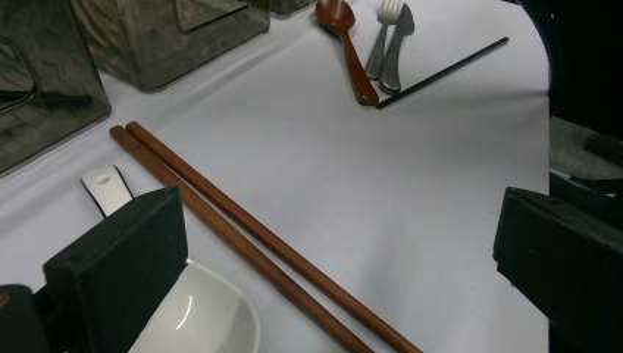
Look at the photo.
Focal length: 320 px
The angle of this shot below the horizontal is 47 degrees.
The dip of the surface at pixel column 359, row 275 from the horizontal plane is 0 degrees.
